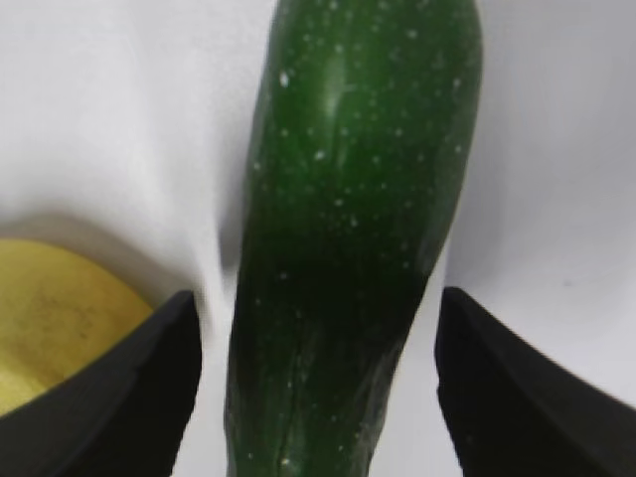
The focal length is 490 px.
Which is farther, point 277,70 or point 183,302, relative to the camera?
point 183,302

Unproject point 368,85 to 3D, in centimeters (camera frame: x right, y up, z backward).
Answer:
(0.7, 2.1, -7.5)

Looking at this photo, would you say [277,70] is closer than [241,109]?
Yes

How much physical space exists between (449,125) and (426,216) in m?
0.017

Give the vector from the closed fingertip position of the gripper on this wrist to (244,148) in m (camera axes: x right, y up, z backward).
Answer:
(-0.018, 0.044, -0.003)

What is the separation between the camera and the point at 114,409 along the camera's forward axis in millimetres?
73

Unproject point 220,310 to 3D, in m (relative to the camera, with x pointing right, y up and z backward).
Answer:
(-0.030, -0.027, -0.147)

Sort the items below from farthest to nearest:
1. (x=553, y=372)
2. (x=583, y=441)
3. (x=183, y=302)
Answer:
(x=183, y=302) → (x=553, y=372) → (x=583, y=441)

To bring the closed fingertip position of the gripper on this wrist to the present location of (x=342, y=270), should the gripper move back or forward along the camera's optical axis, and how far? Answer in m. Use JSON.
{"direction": "back", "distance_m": 0.031}

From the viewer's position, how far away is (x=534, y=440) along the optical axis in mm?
72

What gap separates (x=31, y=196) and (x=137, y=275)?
1.40 inches

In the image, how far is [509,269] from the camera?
13.3 cm

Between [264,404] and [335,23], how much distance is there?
0.258 feet

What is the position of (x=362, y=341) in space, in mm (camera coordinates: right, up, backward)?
(8, -24, -99)

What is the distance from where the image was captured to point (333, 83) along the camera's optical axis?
2.96 inches

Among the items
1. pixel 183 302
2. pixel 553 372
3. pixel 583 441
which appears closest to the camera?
pixel 583 441

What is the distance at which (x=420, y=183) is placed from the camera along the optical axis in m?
0.085

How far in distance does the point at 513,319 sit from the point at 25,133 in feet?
0.463

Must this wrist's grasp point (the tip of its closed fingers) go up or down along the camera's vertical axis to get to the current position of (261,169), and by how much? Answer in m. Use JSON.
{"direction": "up", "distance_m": 0.035}

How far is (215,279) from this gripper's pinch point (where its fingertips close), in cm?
3.7

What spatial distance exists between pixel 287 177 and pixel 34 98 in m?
0.080

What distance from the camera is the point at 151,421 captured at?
89 millimetres

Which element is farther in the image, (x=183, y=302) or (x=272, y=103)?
(x=183, y=302)

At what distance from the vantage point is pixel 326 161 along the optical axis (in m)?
0.080

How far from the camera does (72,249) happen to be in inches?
5.57

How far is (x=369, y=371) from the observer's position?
0.104 metres

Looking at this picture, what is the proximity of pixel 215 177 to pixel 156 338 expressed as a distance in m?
0.048
